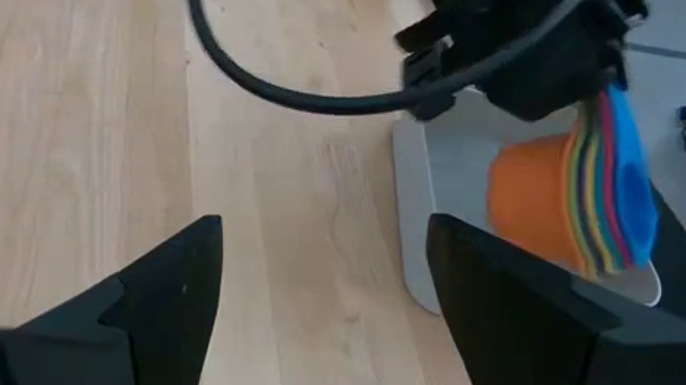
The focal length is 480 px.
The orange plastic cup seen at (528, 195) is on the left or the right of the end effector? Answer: Right
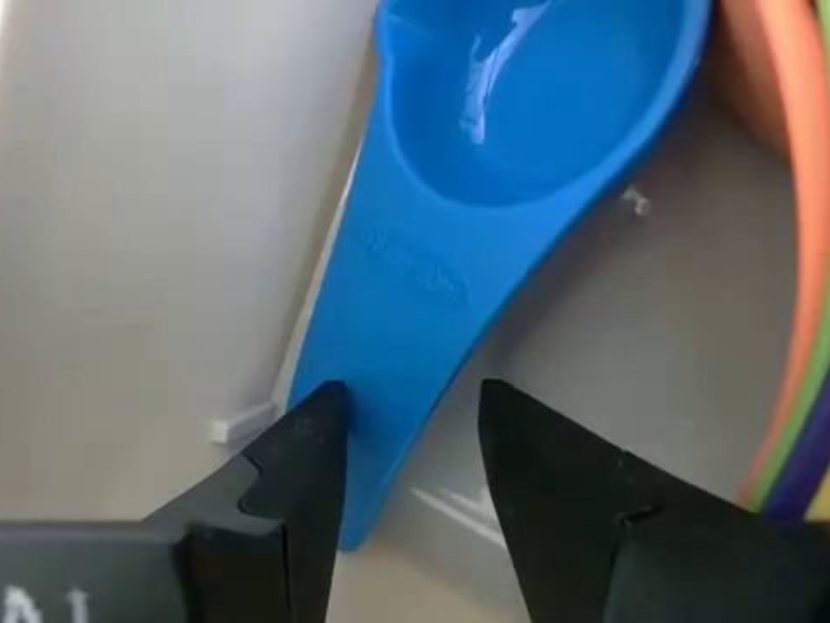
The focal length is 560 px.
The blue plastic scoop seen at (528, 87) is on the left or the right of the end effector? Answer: Right
